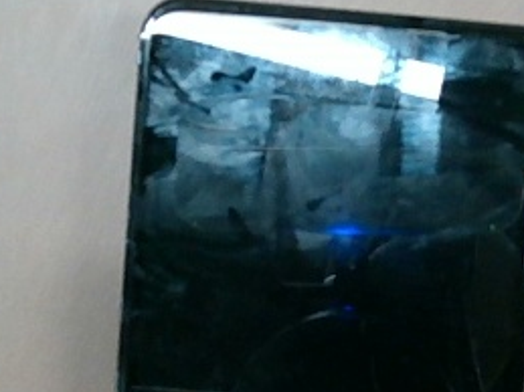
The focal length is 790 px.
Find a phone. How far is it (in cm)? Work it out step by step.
Pixel: (338, 194)
Edge pixels: (120, 356), (522, 384)
Size in pixels = √((522 - 120)² + (384 - 356)²) = 403 px
Real size ≈ 6.7 cm
Distance = focal length · real size / size in pixels = 790 · 6.7 / 403 = 13.1 cm
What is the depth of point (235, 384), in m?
0.130
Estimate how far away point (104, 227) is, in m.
0.156
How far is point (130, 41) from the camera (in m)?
0.153
